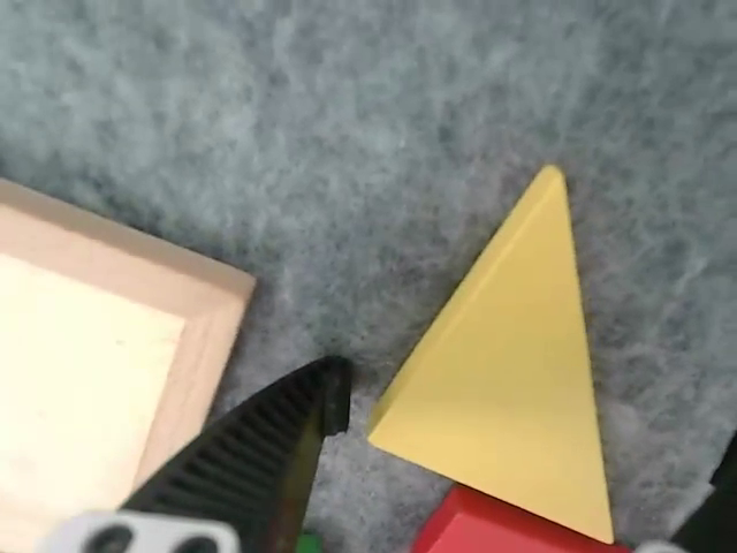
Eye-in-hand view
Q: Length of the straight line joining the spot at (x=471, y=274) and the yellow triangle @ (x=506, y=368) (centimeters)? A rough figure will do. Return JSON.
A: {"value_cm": 2}
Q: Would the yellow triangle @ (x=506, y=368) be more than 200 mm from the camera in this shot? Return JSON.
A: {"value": false}
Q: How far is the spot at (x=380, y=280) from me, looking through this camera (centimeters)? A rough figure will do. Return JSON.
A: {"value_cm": 11}
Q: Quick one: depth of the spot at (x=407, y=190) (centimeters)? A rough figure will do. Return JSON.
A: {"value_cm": 10}
